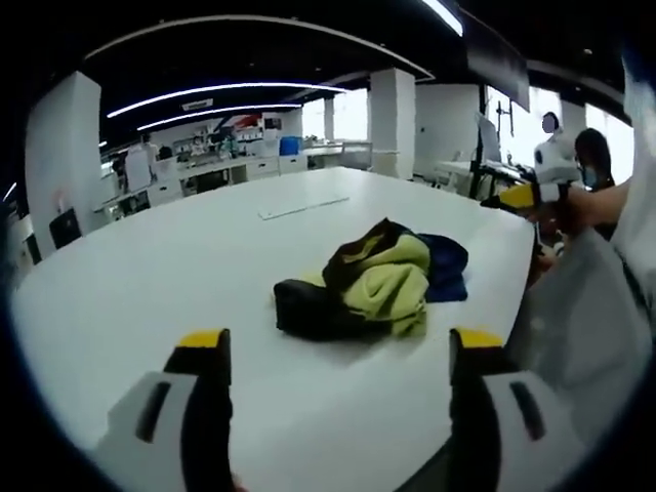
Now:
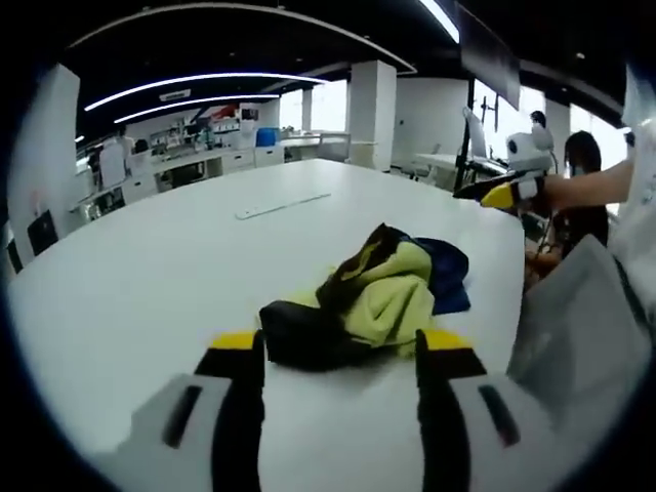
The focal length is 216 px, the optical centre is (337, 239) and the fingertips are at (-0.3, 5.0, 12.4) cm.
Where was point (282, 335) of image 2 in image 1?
[290, 305]
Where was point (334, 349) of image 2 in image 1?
[333, 319]
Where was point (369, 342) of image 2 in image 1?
[364, 314]
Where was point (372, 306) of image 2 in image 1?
[369, 286]
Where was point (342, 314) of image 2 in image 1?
[343, 291]
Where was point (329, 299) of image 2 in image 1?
[332, 278]
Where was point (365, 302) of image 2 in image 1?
[363, 283]
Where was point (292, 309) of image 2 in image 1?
[302, 286]
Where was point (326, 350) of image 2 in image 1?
[328, 321]
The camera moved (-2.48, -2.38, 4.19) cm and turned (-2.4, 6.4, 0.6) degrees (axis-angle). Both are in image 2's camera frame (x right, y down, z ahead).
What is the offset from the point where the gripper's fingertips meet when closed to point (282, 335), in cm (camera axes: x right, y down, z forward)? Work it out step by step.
In image 1: (290, 305)
Lens distortion: too large to triangulate
Depth by eye ≈ 18.3 cm
Right of the camera ≈ -5.1 cm
Down from the camera ≈ 8.9 cm
From the fingertips = (right, down, depth) - fingertips = (-5.1, 8.9, 18.3) - (-0.3, 5.0, 12.4) = (-4.8, 3.9, 5.9) cm
If I closed now, would that point be between the fingertips? no
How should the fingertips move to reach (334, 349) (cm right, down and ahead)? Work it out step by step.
In image 1: (333, 319)
Lens distortion: too large to triangulate
Depth by eye ≈ 18.0 cm
Right of the camera ≈ -0.2 cm
Down from the camera ≈ 10.0 cm
From the fingertips = (right, down, depth) - fingertips = (-0.2, 10.0, 18.0) - (-0.3, 5.0, 12.4) = (0.1, 5.0, 5.6) cm
If I closed now, would that point be between the fingertips? no
